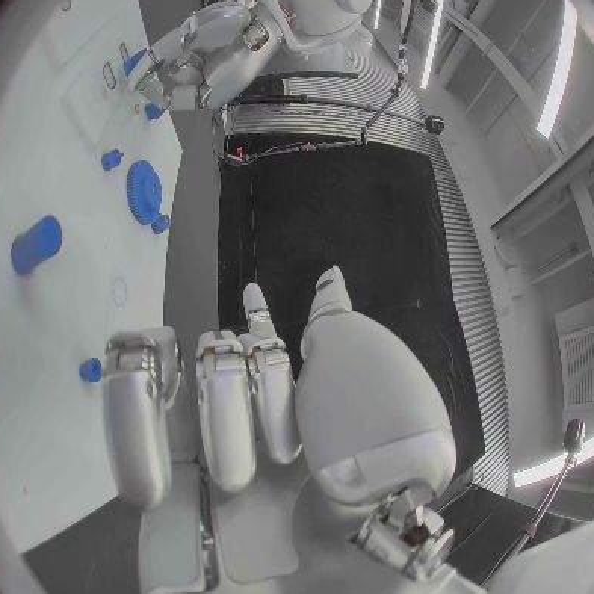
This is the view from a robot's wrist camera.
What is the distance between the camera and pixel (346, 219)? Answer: About 98.4 cm from the camera.
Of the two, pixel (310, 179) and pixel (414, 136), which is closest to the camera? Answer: pixel (310, 179)
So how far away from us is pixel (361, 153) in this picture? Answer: That's 105.2 cm.
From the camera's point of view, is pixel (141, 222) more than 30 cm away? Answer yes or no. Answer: no
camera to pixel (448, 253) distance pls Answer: About 108.7 cm.
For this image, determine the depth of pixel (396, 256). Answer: About 100.3 cm from the camera.
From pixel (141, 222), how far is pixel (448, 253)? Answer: roughly 147.1 cm
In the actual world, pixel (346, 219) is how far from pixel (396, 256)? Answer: Best guess: 31.4 cm.
